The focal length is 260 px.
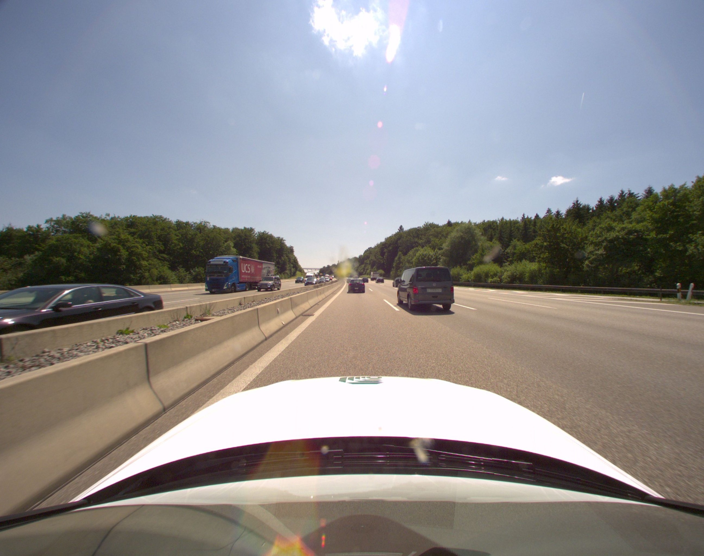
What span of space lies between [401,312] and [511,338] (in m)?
5.29

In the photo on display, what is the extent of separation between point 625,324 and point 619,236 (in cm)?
2834

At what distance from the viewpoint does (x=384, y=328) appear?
796 cm

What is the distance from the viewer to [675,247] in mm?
24523

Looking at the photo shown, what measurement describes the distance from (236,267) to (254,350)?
84.5 feet

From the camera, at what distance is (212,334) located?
4394 millimetres

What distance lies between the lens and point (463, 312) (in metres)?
11.2

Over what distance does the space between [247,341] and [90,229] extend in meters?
98.3

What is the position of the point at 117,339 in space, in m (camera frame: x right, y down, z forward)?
(-4.01, 1.04, 4.41)

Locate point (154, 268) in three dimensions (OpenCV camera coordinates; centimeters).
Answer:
(-5936, -238, 7709)

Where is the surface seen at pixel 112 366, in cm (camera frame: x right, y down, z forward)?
(-241, 87, 259)

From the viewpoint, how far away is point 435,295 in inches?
397

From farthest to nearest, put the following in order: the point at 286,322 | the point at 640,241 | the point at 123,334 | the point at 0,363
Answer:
the point at 640,241 > the point at 286,322 > the point at 123,334 > the point at 0,363

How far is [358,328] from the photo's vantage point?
779 centimetres

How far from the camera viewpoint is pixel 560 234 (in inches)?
1453

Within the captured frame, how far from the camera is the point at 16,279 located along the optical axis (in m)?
63.3

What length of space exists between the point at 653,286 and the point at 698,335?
89.3 feet

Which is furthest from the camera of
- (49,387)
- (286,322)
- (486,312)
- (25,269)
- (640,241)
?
(25,269)

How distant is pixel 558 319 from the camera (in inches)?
349

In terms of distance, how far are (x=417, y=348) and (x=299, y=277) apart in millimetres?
68715

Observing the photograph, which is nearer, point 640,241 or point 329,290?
point 329,290

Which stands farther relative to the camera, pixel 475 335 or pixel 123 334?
pixel 475 335

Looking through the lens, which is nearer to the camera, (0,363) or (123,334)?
(0,363)
